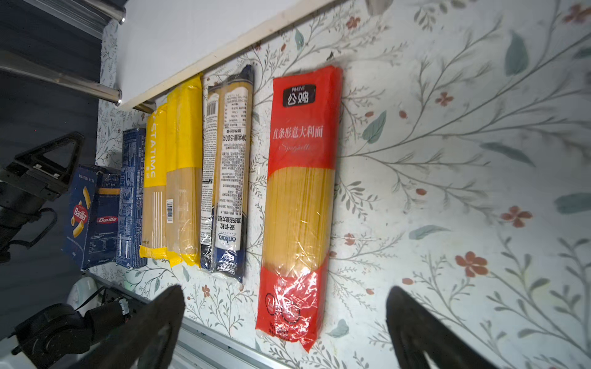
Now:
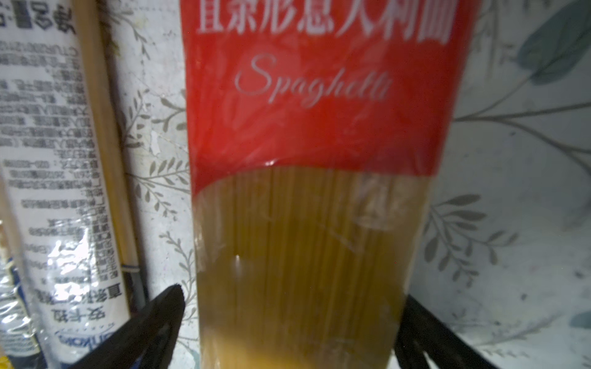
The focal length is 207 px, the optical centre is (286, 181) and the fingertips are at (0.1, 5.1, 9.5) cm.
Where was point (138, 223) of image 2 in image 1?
[248, 200]
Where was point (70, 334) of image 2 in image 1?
[223, 234]
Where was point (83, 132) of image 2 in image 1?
[242, 165]
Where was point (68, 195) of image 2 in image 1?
[234, 183]
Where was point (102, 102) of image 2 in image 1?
[247, 157]
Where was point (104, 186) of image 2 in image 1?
[243, 182]
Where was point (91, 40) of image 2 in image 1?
[248, 141]
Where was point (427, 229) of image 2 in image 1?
[345, 195]
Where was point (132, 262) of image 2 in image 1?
[245, 213]
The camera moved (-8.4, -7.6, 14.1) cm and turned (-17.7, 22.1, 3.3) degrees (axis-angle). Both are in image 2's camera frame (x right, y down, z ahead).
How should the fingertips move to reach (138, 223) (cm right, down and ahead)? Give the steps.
In image 1: (248, 200)
Lens distortion: small
With the camera's turn undone = (248, 200) rotated by (17.7, -22.1, -3.3) degrees = (151, 137)
Disparity in y = 137 - 223 = -86 px
Pixels from centre = 137 - 181 = -44 px
Depth = (focal length * move down - pixels from centre * move ahead) / disparity = (207 * (-7.6) - (-44) * 14.1) / (-86) = (-1573.2 - (-620.4)) / (-86) = -952.8 / (-86) = 11.1 cm
Right of the camera = (x - centre x) * depth / focal length = (138 - 286) * 11.1 / 207 = -7.9 cm
Down from the camera = (y - centre y) * depth / focal length = (223 - 181) * 11.1 / 207 = 2.3 cm
From the fingertips = (right, down, depth) - fingertips = (-7.9, 2.3, 11.1) - (0.1, 5.1, 9.5) = (-8.0, -2.8, 1.6) cm
Between the fingers? no
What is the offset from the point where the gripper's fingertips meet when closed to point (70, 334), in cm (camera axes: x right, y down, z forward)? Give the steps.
In image 1: (223, 234)
Lens distortion: small
With the camera's turn undone = (223, 234) rotated by (17.7, -22.1, -3.3) degrees = (125, 179)
Disparity in y = 179 - 334 = -155 px
Pixels from centre = 179 - 181 = -2 px
Depth = (focal length * move down - pixels from centre * move ahead) / disparity = (207 * (-7.6) - (-2) * 14.1) / (-155) = (-1573.2 - (-28.2)) / (-155) = -1545 / (-155) = 10.0 cm
Right of the camera: about -10.5 cm
Down from the camera: about 6.9 cm
From the fingertips = (right, down, depth) - fingertips = (-10.5, 6.9, 10.0) - (0.1, 5.1, 9.5) = (-10.6, 1.8, 0.5) cm
Between the fingers? no
